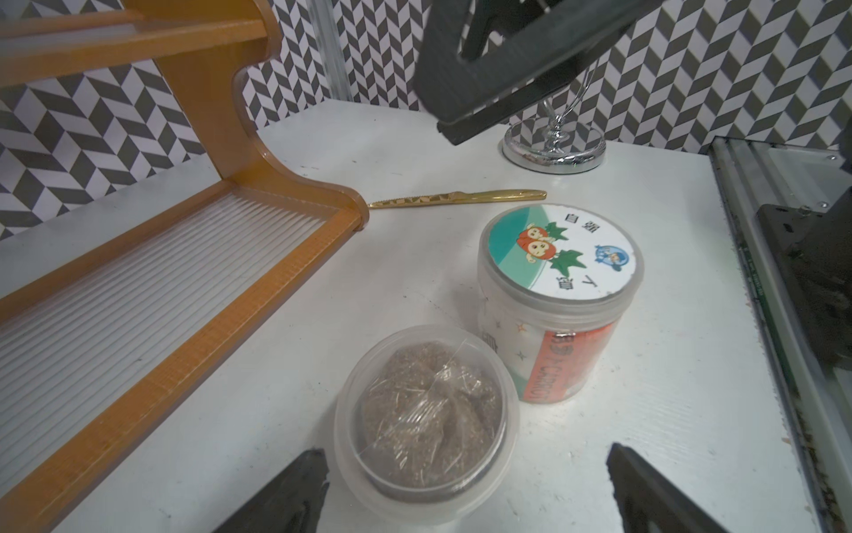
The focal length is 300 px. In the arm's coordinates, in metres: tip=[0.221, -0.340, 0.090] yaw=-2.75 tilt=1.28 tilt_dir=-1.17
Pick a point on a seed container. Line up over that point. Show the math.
Seed container: pixel (426, 418)
Going straight down, the gripper lands at: (449, 473)
Offset right in the picture ~ -0.009 m
Offset up in the picture ~ 0.018 m
Picture right, in the arm's axes = (cos(yaw), sin(yaw)) = (cos(-2.75), sin(-2.75)) = (-0.924, -0.382)
Picture up, in the arm's axes = (-sin(yaw), cos(yaw)) = (0.382, -0.924)
Move = offset right * picture right + offset up * picture up = -0.009 * (-0.924, -0.382) + 0.018 * (0.382, -0.924) = (0.015, -0.013) m
Target = tip + move = (0.221, -0.340) + (0.015, -0.013) = (0.236, -0.353) m
Length of the move = sqrt(0.015**2 + (-0.013)**2) = 0.01985 m
Lined up before moving (within 0.02 m)? 0.01985 < 0.02, so yes
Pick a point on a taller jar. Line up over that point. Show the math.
Taller jar: pixel (558, 296)
Going straight down, the gripper lands at: (449, 473)
Offset right in the picture ~ 0.052 m
Offset up in the picture ~ 0.061 m
Picture right, in the arm's axes = (cos(yaw), sin(yaw)) = (cos(-2.75), sin(-2.75)) = (-0.924, -0.382)
Picture up, in the arm's axes = (-sin(yaw), cos(yaw)) = (0.382, -0.924)
Move = offset right * picture right + offset up * picture up = 0.052 * (-0.924, -0.382) + 0.061 * (0.382, -0.924) = (-0.025, -0.076) m
Target = tip + move = (0.221, -0.340) + (-0.025, -0.076) = (0.196, -0.416) m
Length of the move = sqrt((-0.025)**2 + (-0.076)**2) = 0.080 m
Lined up before moving (within 0.02 m)? 0.080 >= 0.02, so no
